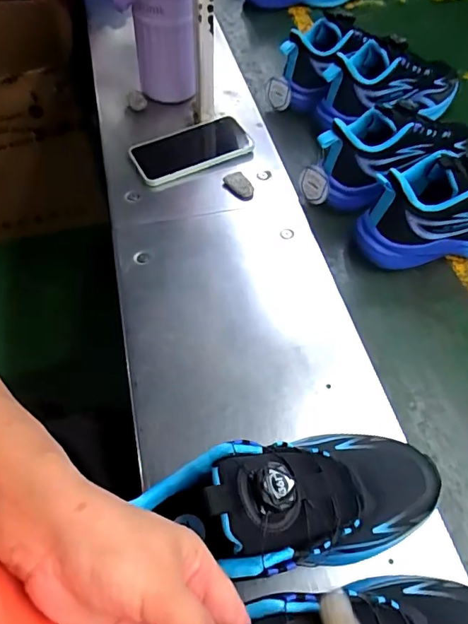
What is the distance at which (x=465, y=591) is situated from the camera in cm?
32.1

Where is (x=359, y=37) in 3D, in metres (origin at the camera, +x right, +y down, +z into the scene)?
(0.185, -0.406, 0.685)

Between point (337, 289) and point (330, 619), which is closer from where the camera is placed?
point (330, 619)

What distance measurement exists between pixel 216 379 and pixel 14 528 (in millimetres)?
253

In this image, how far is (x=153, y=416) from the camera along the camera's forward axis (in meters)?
0.431

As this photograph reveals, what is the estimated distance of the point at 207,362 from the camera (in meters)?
0.460

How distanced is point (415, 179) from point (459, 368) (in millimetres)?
216

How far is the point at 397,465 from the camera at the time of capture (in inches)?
14.14

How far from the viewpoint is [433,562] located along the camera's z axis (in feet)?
1.241

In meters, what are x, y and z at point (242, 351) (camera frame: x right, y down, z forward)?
(0.008, 0.040, 0.470)

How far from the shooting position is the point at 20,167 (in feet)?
4.343

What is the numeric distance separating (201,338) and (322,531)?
22.7 cm

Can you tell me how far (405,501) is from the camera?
344 millimetres

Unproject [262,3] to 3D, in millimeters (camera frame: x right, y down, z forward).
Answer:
(58, -626, 935)

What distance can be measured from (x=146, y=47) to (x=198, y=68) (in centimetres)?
8.7

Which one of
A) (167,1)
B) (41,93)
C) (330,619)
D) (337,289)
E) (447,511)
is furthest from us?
(41,93)

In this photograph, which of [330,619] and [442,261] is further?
[442,261]

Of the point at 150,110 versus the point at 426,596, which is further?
the point at 150,110

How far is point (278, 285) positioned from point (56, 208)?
115.6cm

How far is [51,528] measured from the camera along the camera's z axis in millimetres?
210

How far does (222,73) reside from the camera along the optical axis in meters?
0.719

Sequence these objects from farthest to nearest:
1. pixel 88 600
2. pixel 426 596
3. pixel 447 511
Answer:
pixel 447 511 > pixel 426 596 > pixel 88 600

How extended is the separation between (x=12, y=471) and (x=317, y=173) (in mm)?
486
